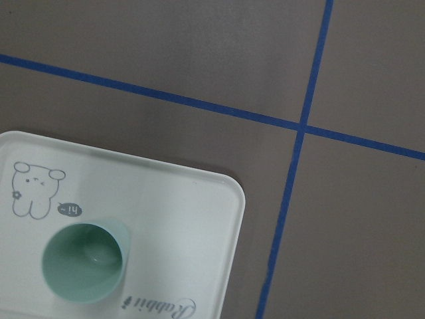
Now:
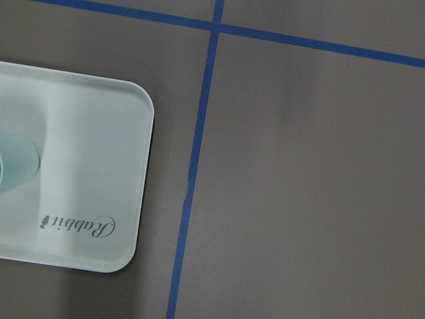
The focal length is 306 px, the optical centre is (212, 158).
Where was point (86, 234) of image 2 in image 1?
[166, 316]
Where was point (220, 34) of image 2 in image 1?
[306, 134]
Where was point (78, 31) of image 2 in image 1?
[177, 123]
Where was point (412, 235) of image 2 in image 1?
out of view
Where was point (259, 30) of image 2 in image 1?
[340, 133]
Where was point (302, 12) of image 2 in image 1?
[378, 119]
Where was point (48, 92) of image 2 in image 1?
[144, 178]
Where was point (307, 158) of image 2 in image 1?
[376, 251]
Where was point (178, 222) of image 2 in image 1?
[255, 307]
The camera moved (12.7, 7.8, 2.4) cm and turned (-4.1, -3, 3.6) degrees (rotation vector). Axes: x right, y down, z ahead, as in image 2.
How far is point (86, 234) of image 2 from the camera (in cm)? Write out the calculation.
In image 1: (166, 316)
Lens distortion: small
With the camera's turn undone = (166, 316) rotated by (4.1, 3, -3.6) degrees = (192, 290)
Parallax in x = 192 - 86 = 106 px
Pixels from centre = 192 - 212 = -20 px
Depth = (focal length × move right - pixels from centre × move ahead) / parallax = (306 × 12.7 - (-20) × 2.4) / 106 = (3886.2 - (-48)) / 106 = 3934.2 / 106 = 37.1 cm
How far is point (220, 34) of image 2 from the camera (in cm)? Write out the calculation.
In image 1: (306, 134)
Lens distortion: small
With the camera's turn undone = (306, 134) rotated by (4.1, 3, -3.6) degrees = (322, 105)
Parallax in x = 322 - 220 = 102 px
Pixels from centre = 322 - 212 = 110 px
Depth = (focal length × move right - pixels from centre × move ahead) / parallax = (306 × 12.7 - 110 × 2.4) / 102 = (3886.2 - 264) / 102 = 3622.2 / 102 = 35.5 cm
